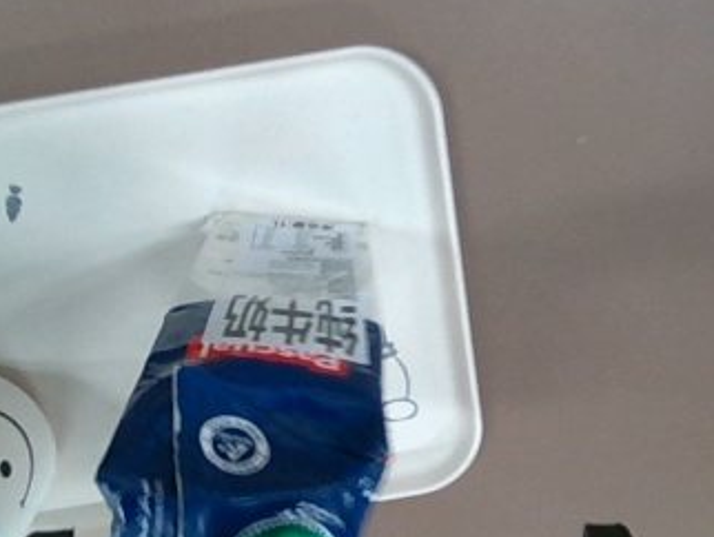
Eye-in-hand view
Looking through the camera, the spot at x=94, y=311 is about 0.403 meters away.
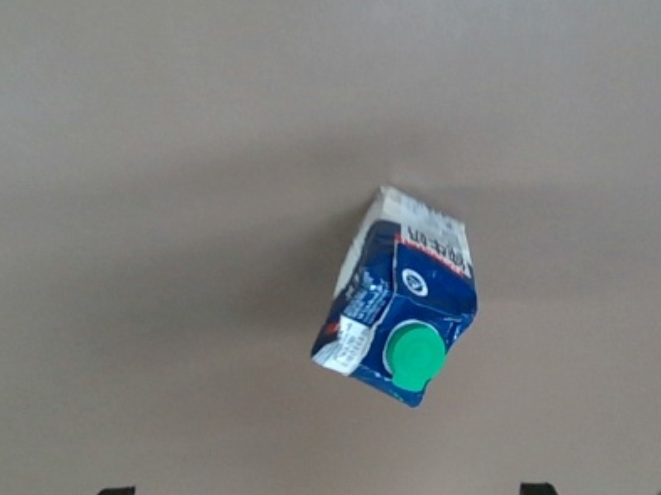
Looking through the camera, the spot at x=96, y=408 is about 0.610 meters away.
